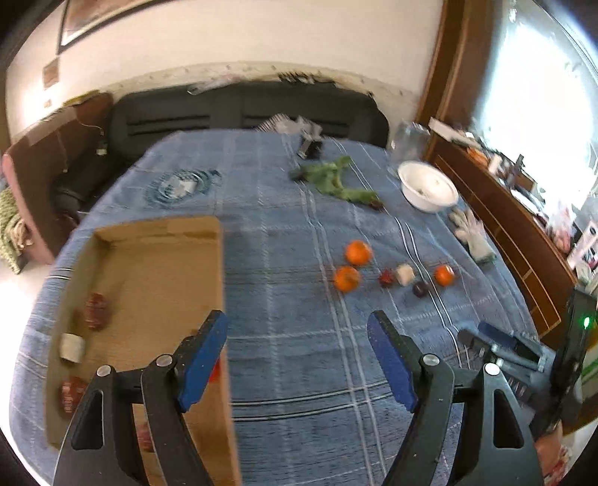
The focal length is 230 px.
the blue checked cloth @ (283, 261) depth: 30 cm.
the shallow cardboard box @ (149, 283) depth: 24 cm.
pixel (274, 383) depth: 19 cm.
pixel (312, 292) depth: 27 cm.
